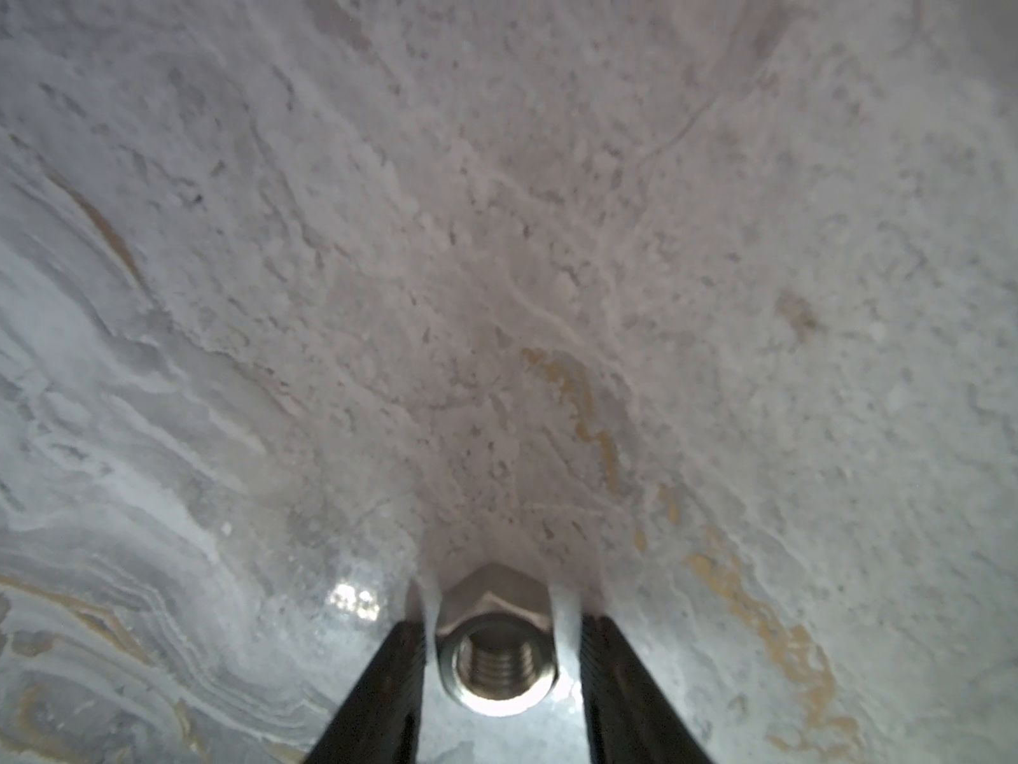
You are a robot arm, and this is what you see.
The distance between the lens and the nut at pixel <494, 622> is 9cm.
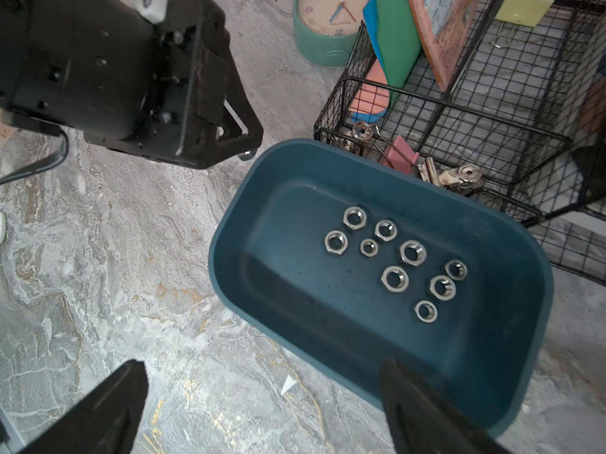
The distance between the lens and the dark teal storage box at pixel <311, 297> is 27cm.
